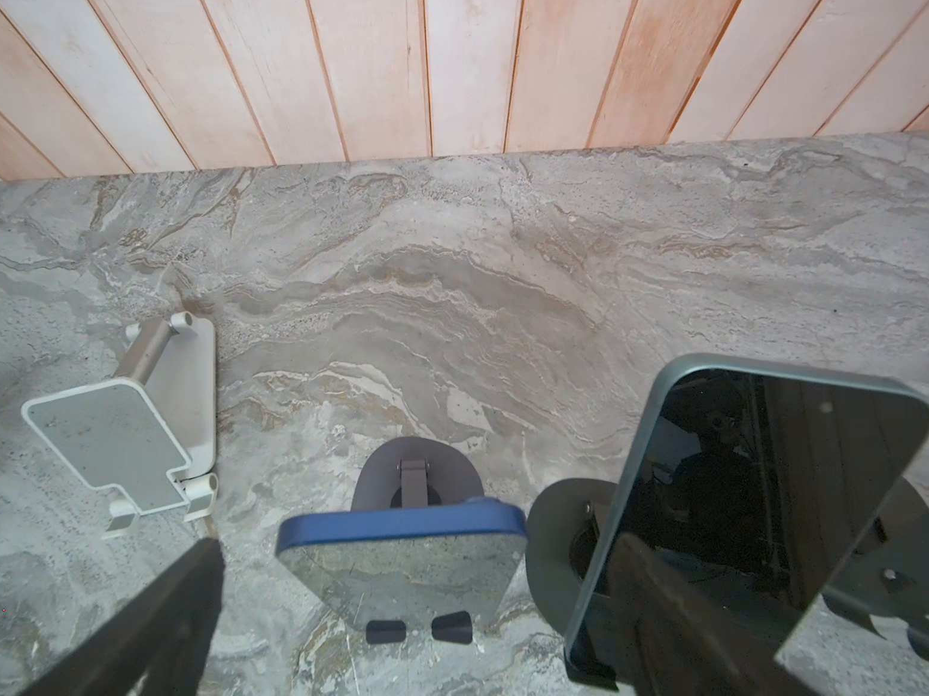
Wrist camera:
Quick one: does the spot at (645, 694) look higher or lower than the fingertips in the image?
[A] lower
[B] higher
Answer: A
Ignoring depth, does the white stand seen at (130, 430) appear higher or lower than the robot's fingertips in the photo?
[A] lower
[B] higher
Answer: B
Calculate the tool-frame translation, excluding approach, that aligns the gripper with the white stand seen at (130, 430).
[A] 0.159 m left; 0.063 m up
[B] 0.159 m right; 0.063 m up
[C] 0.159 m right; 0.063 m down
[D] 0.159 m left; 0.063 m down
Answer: D
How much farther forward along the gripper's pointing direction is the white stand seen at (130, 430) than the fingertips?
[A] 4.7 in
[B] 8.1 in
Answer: A
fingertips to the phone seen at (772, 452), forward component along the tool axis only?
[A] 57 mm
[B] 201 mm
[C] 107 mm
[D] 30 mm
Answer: D
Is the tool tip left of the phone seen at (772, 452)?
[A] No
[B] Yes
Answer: B
